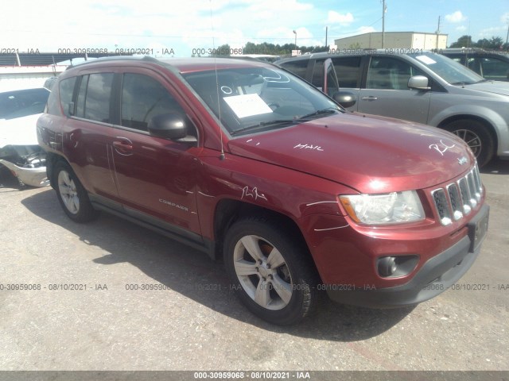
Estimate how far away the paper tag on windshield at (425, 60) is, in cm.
664.1
